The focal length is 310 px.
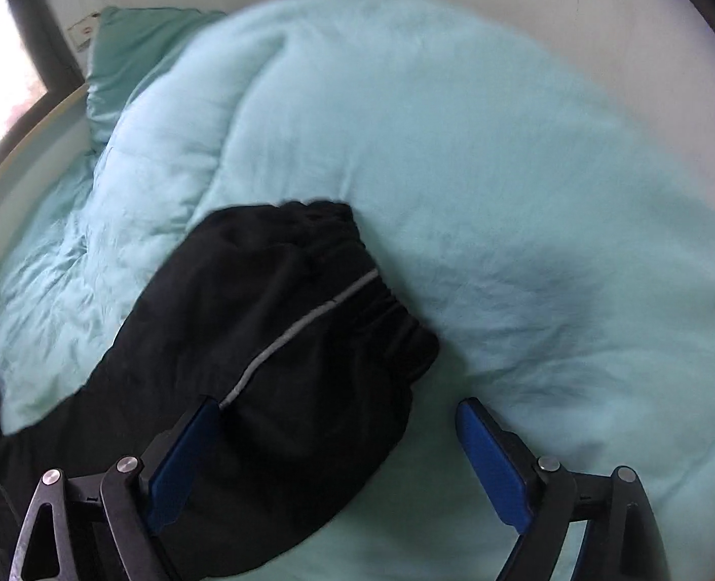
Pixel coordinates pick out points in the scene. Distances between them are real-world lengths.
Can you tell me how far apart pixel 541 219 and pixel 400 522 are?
0.525 feet

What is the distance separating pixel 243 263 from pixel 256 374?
0.150 ft

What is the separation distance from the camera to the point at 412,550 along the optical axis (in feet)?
0.401

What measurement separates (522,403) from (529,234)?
0.236 ft

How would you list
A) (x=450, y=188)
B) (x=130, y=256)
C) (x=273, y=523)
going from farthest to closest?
(x=130, y=256), (x=450, y=188), (x=273, y=523)

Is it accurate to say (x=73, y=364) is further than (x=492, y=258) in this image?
Yes

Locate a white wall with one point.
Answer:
[595, 31]

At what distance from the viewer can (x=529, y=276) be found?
117 mm

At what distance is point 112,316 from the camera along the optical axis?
0.827ft

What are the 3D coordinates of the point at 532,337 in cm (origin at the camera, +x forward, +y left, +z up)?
(11.5, -7.4, -1.8)

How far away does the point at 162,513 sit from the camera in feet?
0.182

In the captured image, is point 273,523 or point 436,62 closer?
point 273,523

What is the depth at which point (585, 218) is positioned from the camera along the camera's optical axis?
0.110 meters

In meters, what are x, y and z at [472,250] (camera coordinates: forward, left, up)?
(0.126, -0.049, 0.017)

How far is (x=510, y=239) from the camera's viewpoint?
12.0 cm

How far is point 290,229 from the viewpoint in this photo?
5.19 inches

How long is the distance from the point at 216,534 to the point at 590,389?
0.578 ft

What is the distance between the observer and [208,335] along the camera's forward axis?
12.0 centimetres
